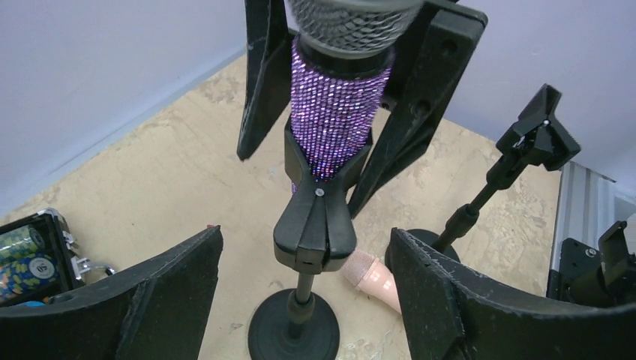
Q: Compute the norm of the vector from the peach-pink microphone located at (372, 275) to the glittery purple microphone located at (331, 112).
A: around 0.310 m
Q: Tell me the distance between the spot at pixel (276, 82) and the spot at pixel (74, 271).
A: around 0.345 m
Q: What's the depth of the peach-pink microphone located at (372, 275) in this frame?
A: around 0.404 m
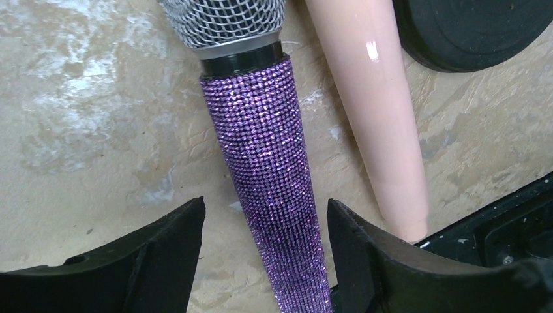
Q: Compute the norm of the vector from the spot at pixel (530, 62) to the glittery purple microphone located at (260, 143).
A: around 0.194 m
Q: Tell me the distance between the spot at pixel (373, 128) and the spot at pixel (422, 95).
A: around 0.054 m
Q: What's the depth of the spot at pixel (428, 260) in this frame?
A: around 0.070 m
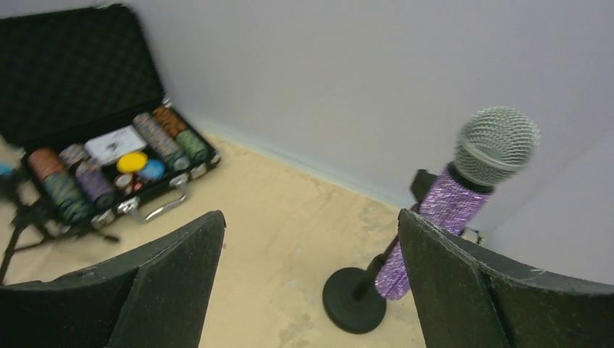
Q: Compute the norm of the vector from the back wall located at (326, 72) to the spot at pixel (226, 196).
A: around 0.307 m
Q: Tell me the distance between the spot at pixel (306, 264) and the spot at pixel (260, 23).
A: around 0.437 m
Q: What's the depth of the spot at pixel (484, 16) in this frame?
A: around 0.433 m
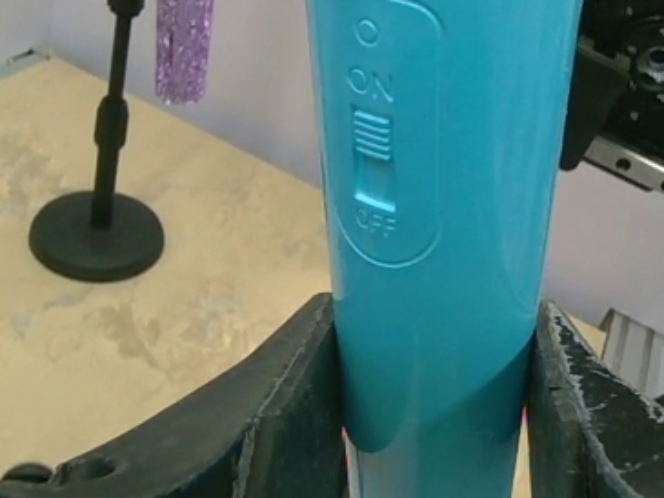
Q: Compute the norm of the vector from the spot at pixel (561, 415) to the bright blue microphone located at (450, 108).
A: around 0.038 m
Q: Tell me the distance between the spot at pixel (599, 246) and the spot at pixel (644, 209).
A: around 0.068 m
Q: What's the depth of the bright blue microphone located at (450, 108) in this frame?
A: around 0.090 m
